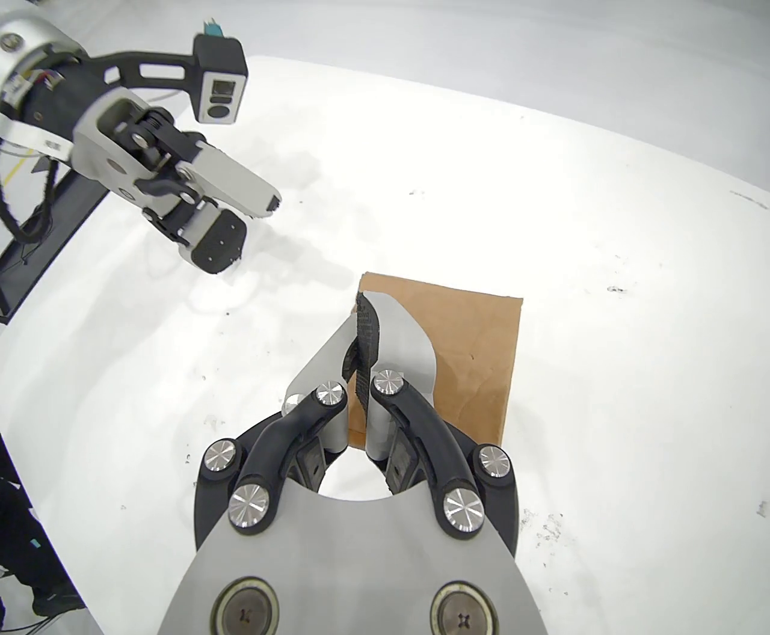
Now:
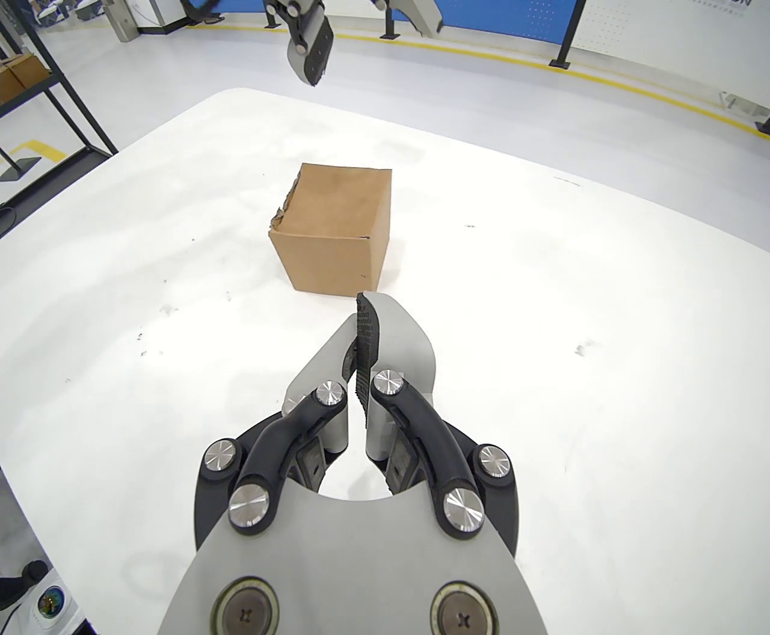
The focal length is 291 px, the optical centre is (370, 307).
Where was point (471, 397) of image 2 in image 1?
[618, 581]
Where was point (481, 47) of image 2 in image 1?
out of view
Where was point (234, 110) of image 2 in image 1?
[252, 93]
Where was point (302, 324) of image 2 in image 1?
hidden
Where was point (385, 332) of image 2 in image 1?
moved
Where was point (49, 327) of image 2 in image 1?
[94, 431]
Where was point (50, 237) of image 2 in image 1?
[74, 301]
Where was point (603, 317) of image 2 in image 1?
out of view
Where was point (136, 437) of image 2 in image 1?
hidden
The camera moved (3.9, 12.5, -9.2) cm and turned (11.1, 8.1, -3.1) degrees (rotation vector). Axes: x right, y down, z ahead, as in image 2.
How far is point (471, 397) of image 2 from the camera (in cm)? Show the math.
Match in image 1: (618, 581)
Lens distortion: too large to triangulate
Depth by eye ≈ 22.3 cm
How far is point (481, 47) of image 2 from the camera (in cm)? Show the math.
Match in image 1: out of view, so can't triangulate
Depth by eye ≈ 219.3 cm
